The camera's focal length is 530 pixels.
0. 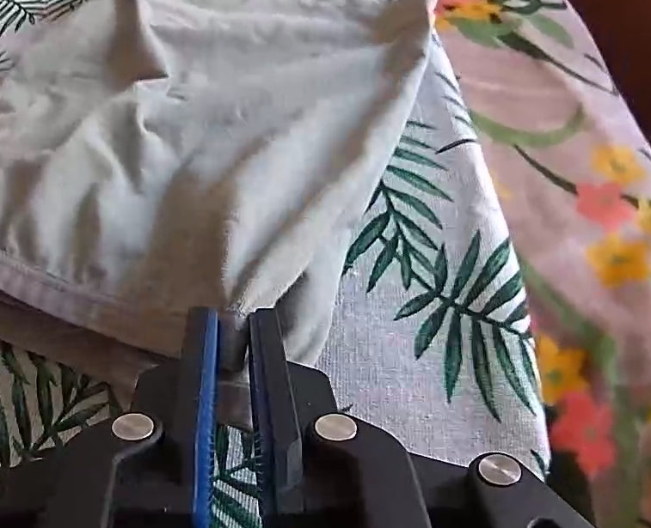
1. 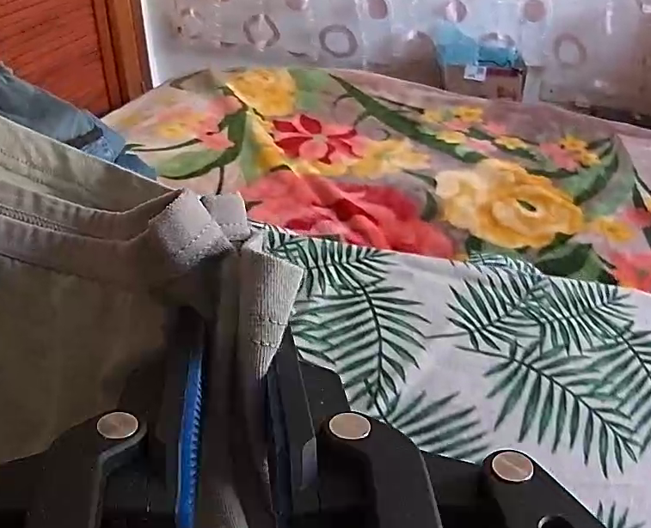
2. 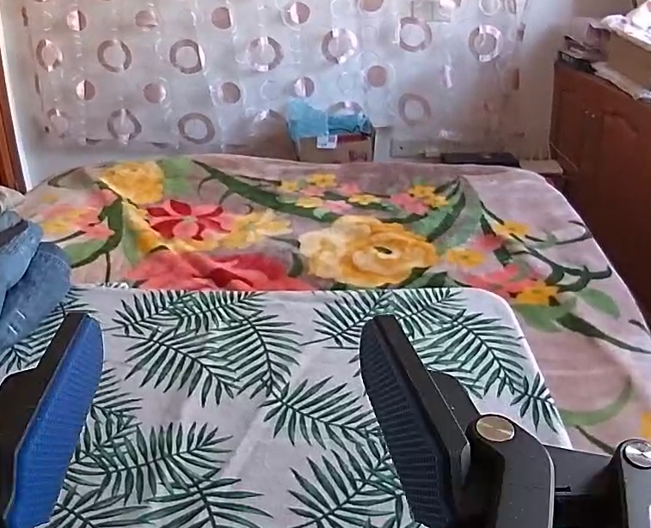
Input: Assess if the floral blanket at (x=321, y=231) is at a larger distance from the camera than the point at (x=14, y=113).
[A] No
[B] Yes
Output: A
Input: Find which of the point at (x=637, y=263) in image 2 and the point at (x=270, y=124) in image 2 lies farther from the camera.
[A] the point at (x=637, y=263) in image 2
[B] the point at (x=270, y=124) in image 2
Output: B
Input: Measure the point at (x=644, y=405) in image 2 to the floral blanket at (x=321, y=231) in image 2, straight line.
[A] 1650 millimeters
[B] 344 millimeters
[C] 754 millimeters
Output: C
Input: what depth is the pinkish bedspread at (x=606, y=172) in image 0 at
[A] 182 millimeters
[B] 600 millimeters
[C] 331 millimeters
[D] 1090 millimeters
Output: B
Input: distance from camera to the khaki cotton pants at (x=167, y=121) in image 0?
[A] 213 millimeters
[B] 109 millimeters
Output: A
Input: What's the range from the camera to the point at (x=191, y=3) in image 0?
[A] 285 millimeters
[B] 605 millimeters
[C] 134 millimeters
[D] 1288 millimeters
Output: A
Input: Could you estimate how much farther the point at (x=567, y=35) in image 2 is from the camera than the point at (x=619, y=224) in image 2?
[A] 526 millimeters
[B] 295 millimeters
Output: B
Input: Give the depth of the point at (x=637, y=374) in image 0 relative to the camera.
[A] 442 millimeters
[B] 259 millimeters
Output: A
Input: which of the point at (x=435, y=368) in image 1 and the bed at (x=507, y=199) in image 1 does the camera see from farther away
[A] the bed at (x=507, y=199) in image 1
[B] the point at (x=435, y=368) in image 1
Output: A
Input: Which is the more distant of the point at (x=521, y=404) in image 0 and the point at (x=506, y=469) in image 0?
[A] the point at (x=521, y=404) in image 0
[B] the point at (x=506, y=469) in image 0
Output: A
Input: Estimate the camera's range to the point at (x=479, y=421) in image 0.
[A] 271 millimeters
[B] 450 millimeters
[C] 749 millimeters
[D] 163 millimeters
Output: D
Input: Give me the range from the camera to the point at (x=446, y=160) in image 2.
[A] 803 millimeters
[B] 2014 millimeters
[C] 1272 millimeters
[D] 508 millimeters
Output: B
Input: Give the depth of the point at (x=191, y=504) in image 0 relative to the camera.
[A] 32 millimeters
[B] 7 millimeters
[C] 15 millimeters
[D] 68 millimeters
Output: D
